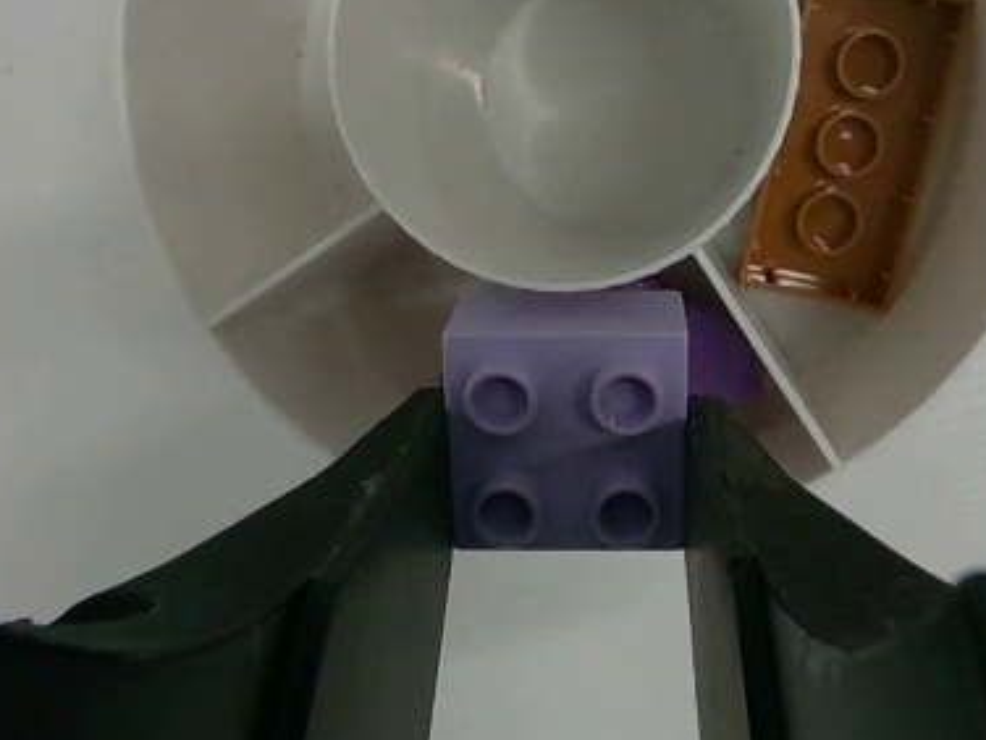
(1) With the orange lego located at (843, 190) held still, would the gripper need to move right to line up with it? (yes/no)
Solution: Yes
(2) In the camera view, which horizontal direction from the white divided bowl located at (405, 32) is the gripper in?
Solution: Right
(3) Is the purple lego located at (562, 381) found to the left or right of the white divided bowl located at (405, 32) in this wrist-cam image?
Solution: Right
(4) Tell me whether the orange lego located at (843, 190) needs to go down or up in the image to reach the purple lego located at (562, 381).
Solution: Down
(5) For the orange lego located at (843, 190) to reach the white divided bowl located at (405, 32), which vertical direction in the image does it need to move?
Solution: Up
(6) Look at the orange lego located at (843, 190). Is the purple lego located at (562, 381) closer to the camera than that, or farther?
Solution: Closer
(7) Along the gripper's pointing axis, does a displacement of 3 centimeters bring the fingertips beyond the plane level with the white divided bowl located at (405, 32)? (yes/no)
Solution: No
